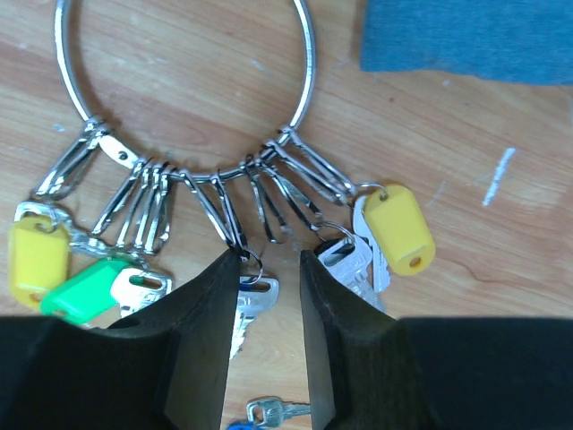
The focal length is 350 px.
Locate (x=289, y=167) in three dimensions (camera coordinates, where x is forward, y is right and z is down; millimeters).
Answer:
(135, 2, -18)

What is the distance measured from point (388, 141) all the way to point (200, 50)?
0.076 m

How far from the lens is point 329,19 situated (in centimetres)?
11.5

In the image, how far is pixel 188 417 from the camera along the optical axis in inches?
2.96

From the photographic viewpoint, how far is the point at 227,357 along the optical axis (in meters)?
0.123

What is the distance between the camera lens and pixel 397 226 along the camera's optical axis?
0.471 feet

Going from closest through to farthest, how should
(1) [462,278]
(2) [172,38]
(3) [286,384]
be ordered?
(2) [172,38]
(1) [462,278]
(3) [286,384]

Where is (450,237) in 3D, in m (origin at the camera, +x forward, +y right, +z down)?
(0.157, 0.075, 0.011)

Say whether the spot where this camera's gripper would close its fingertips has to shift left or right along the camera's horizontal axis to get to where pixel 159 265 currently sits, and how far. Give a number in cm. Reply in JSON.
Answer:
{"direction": "left", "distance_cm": 4.8}

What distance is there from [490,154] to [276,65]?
0.093m

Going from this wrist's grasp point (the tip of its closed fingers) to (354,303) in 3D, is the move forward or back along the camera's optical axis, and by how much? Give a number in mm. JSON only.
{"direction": "back", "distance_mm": 60}

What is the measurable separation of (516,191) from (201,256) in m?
0.139

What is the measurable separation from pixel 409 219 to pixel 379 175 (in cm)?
2.2

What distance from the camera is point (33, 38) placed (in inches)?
4.39

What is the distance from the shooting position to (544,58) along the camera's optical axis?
0.107m

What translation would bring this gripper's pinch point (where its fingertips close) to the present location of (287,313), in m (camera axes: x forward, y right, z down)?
(0.020, 0.008, 0.029)

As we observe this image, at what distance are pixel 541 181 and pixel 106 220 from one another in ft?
0.599

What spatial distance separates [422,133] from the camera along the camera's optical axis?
0.134 metres

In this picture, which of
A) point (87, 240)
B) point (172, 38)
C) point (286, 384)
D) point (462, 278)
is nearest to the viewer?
point (172, 38)

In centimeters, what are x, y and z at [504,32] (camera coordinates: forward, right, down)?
(10.2, 6.6, -5.4)

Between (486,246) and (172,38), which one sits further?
(486,246)

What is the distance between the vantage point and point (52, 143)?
12.6 cm

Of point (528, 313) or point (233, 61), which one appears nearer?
point (233, 61)

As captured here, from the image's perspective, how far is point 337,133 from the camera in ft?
0.434

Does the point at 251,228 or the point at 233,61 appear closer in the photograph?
the point at 233,61

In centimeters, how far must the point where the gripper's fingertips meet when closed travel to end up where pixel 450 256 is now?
8.5

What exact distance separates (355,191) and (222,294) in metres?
0.068
